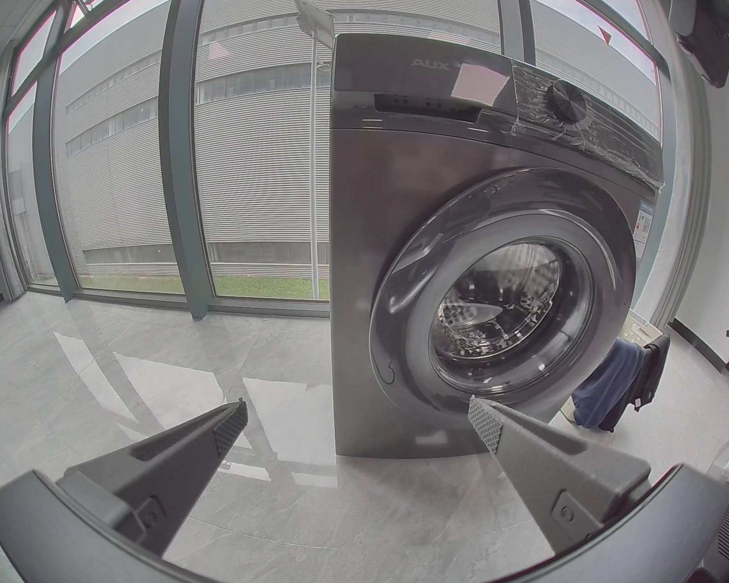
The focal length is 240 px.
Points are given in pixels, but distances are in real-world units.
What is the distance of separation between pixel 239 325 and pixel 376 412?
0.885m

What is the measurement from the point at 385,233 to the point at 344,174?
86 mm

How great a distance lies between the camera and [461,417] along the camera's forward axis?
42.7 centimetres

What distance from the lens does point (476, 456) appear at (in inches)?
21.99

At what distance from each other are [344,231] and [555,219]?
27.4 cm

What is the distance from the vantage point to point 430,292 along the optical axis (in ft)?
0.970

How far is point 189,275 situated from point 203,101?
82.7cm

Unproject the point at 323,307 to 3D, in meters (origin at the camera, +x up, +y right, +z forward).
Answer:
(-0.080, -0.202, 1.161)

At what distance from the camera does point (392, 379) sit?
357mm

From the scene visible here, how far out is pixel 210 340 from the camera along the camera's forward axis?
93.3 cm

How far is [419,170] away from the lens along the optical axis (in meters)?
0.249

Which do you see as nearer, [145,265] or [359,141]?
[359,141]

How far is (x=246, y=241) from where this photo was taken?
104.7 cm

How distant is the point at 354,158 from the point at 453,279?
0.190 m

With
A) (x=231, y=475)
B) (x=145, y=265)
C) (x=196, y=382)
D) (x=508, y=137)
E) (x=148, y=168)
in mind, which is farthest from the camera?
(x=145, y=265)

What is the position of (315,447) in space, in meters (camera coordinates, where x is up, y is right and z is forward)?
(-0.437, -0.133, 0.579)

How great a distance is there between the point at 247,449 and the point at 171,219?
986mm

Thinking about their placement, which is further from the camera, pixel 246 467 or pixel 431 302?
pixel 246 467

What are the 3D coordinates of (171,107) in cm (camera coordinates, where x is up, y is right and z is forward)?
(76.9, -79.7, 62.7)

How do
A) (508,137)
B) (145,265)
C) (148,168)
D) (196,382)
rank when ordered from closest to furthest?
(508,137) < (196,382) < (148,168) < (145,265)

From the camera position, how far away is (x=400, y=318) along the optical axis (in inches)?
12.11

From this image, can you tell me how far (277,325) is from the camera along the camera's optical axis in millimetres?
1090

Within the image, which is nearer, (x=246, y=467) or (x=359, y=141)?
(x=359, y=141)
